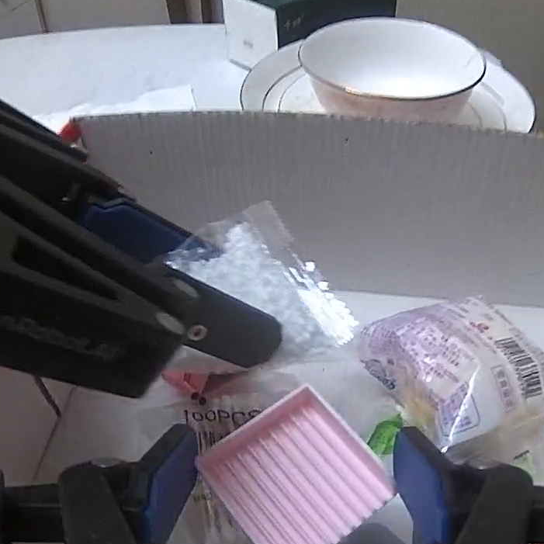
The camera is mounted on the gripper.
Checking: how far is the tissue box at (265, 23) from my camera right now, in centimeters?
Maybe 45.5 cm.
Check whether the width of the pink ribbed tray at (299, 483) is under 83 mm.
Yes.
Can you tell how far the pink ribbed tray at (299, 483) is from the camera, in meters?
It's about 0.150 m away.
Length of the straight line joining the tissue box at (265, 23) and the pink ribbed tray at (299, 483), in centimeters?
42.1 cm or so.
